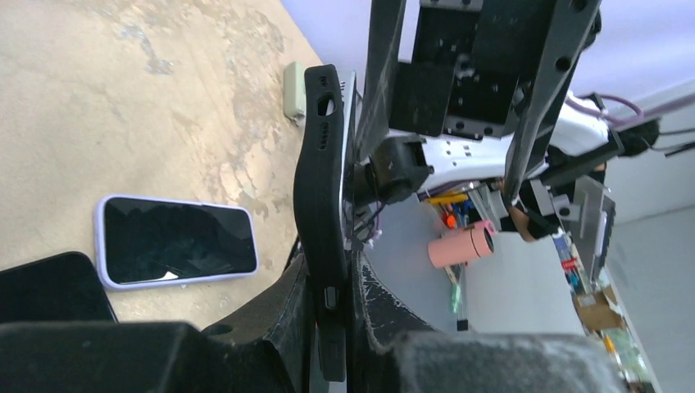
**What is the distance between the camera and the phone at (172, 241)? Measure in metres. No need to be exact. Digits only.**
0.30

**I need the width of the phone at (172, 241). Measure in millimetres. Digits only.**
75

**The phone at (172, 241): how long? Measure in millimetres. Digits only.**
150

